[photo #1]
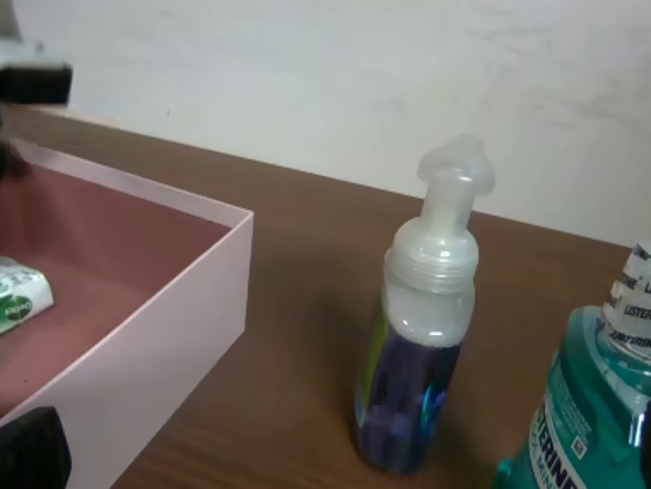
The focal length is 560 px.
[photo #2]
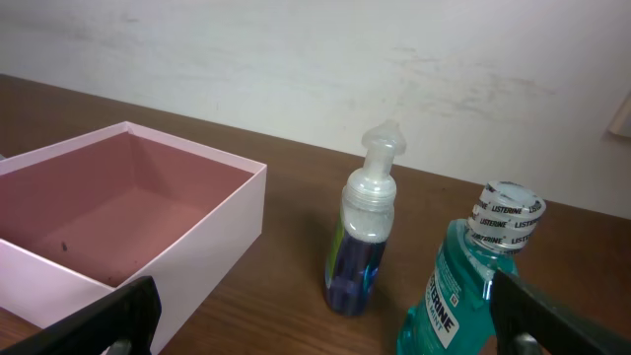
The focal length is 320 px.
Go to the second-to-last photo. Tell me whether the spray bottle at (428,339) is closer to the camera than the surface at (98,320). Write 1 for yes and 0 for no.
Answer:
1
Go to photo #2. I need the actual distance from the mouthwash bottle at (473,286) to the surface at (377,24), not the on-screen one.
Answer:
I get 460 mm.
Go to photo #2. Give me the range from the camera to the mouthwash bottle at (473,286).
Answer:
The camera is 178 mm from the mouthwash bottle at (473,286).
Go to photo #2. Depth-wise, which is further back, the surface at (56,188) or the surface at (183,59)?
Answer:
The surface at (183,59) is the farther one.
